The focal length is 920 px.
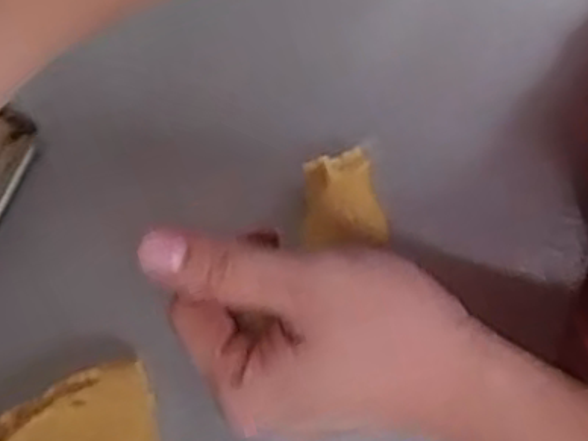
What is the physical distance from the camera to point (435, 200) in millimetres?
488

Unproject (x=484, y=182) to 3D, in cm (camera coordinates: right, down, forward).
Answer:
(10.0, -2.0, 49.0)

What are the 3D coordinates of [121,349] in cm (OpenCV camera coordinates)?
(-8.3, 6.2, 44.1)

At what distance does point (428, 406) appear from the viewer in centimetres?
31.7

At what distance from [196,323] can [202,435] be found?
0.11 meters

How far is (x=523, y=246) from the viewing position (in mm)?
473

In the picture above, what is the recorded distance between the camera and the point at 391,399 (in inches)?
12.42

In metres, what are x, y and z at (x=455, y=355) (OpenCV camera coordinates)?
(0.055, 0.046, 0.316)

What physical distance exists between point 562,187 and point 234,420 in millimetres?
244

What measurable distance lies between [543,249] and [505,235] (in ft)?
0.07

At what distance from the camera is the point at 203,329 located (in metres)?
0.33

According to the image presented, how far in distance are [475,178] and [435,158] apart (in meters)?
0.02

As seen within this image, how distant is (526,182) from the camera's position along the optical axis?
487mm

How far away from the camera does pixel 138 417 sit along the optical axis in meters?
0.39

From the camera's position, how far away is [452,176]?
1.617ft

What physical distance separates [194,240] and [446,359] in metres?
0.10

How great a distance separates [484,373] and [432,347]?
0.02 metres

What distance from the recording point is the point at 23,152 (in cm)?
45.1
